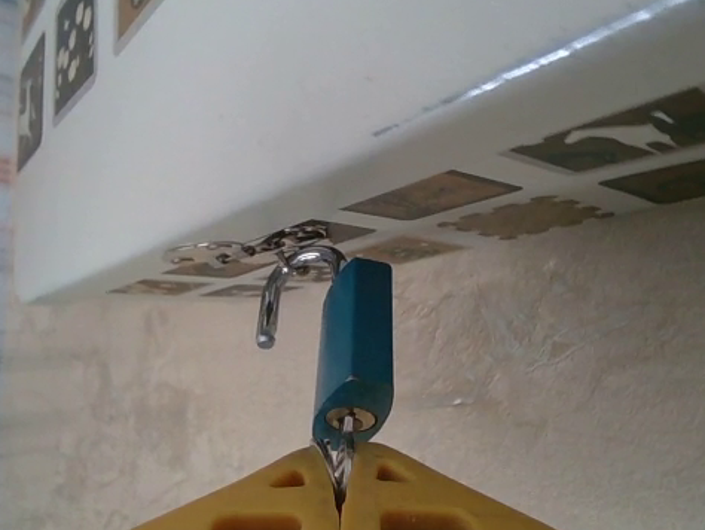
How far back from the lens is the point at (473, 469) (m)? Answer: 0.153 m
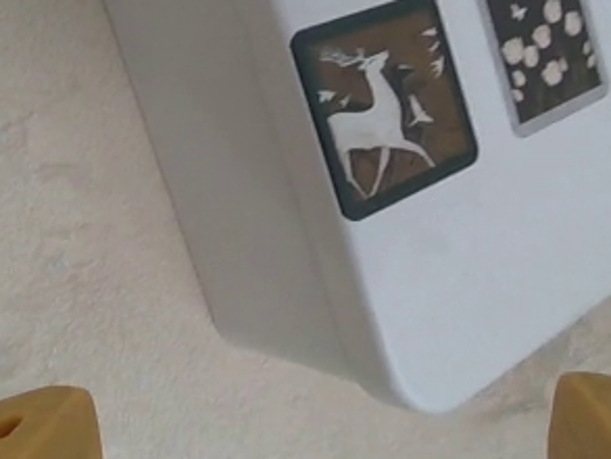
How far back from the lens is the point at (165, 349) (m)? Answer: 0.232 m
